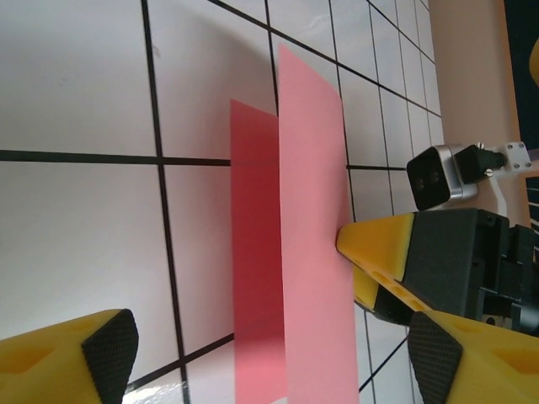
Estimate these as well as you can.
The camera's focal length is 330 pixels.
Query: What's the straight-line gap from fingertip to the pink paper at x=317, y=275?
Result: 8.0 centimetres
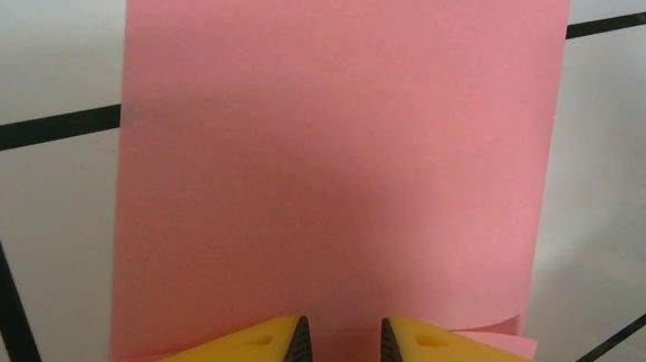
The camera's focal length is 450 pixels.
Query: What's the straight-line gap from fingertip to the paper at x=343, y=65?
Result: 5.8 centimetres
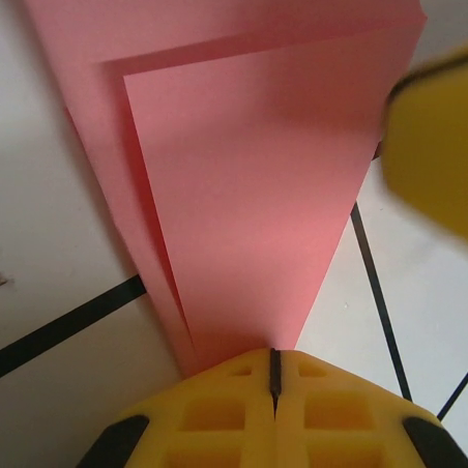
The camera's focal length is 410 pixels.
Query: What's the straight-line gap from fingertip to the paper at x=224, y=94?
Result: 6.2 centimetres
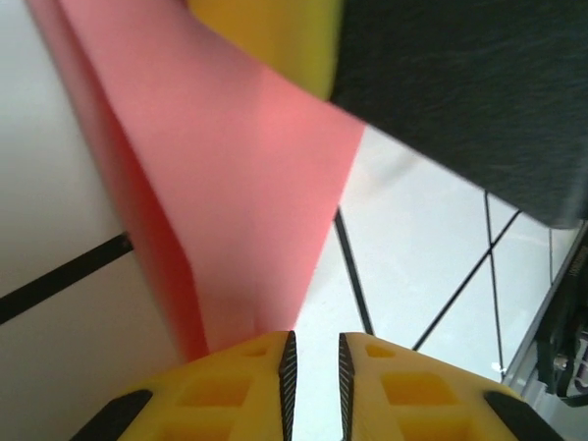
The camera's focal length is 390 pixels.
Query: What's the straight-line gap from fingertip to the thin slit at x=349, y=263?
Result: 3.6 centimetres
